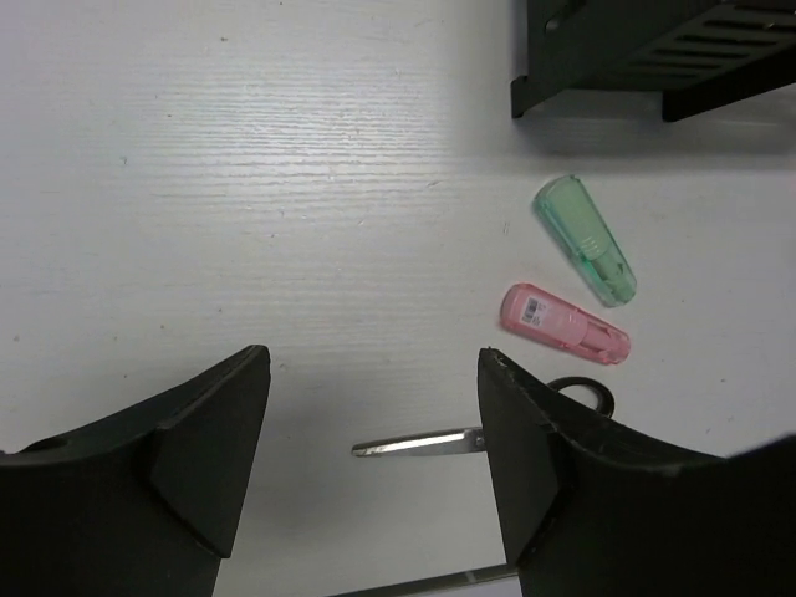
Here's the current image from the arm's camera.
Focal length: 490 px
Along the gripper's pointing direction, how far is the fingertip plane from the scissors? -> 34 mm.
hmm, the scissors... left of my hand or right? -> Right.
